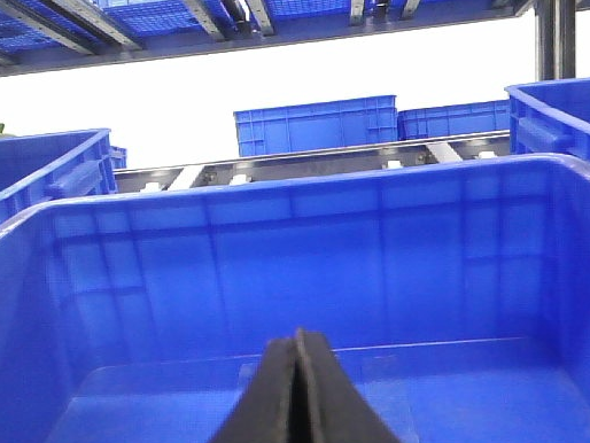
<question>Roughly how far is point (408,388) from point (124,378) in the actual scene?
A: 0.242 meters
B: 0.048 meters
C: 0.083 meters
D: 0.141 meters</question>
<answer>A</answer>
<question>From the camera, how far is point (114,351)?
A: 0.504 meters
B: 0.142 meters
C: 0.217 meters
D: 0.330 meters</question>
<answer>A</answer>
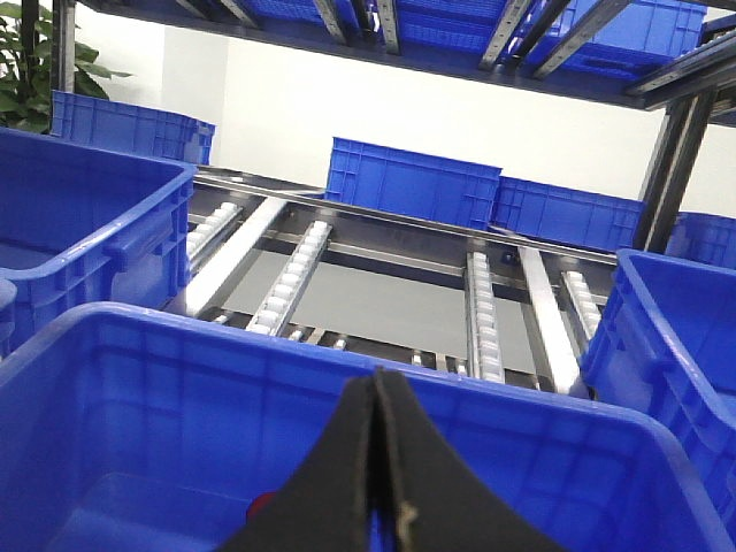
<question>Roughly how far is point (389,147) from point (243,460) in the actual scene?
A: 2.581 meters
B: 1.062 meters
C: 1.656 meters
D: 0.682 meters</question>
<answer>B</answer>
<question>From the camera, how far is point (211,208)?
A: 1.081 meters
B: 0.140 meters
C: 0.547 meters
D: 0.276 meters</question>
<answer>A</answer>
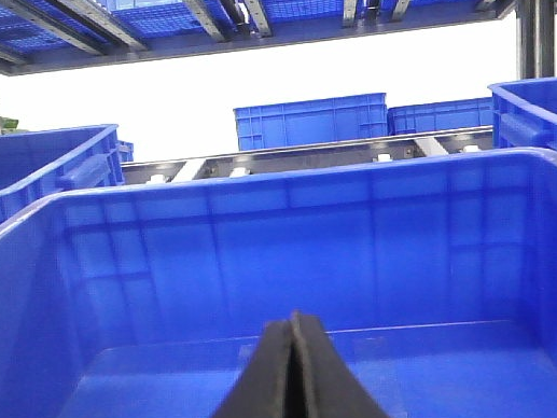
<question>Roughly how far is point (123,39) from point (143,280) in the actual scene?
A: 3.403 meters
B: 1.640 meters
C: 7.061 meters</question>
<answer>B</answer>
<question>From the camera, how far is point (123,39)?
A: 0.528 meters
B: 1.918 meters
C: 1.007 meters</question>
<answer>B</answer>
